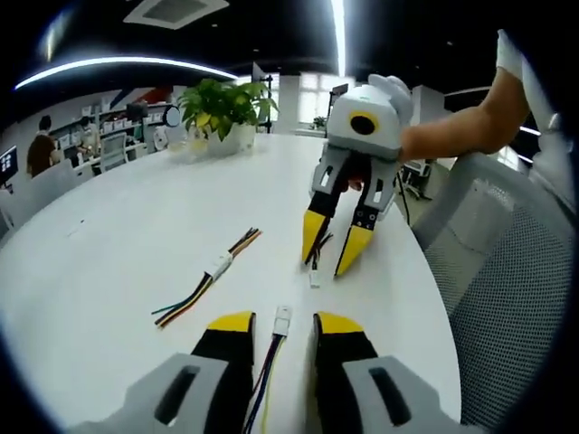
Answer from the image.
Quick one: depth of the spot at (x=378, y=245)? (in centimeters)
22 cm

Compute the norm of the vector from the spot at (x=311, y=75) to the spot at (x=346, y=74). (in centimeters)
102 cm

How far from the spot at (x=378, y=245) is the spot at (x=185, y=193)? (in centimeters)
35 cm

What's nearer the camera in this picture, the spot at (x=311, y=75) or the spot at (x=386, y=259)?
the spot at (x=386, y=259)

